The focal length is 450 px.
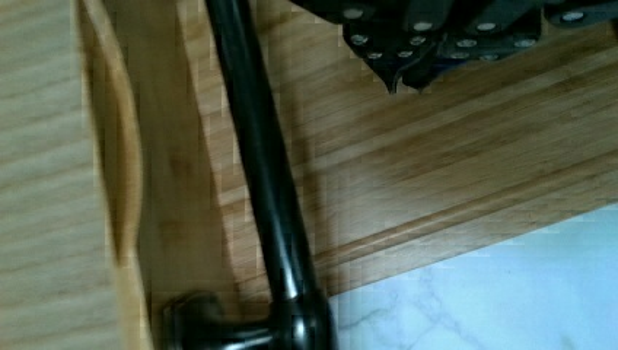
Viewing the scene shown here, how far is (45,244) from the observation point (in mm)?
294

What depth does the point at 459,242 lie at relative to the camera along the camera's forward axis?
0.800 feet

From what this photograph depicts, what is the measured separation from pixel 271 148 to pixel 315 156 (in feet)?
0.20

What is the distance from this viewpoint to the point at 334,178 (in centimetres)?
26.3

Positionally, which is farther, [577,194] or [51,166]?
[51,166]

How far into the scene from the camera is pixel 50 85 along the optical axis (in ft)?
1.01

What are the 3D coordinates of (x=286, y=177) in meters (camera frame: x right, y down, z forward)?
(-0.014, 0.003, 0.208)

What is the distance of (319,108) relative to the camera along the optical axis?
10.64 inches

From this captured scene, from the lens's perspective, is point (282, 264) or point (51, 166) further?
point (51, 166)

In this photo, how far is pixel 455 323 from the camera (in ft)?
0.81

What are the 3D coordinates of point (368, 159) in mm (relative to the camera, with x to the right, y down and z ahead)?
(30, -6, 260)

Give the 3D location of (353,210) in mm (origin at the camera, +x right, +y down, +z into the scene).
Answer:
(22, 23, 258)

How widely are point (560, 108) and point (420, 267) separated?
0.11 metres

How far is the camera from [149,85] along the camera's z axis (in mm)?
232

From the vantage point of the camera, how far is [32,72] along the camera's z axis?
312 mm

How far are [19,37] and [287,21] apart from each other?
19.5 centimetres

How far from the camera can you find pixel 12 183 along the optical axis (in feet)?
1.00

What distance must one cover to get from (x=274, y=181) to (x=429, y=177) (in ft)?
0.31

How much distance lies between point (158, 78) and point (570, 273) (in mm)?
244

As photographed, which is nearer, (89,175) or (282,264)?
(282,264)

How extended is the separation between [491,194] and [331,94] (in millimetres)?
107
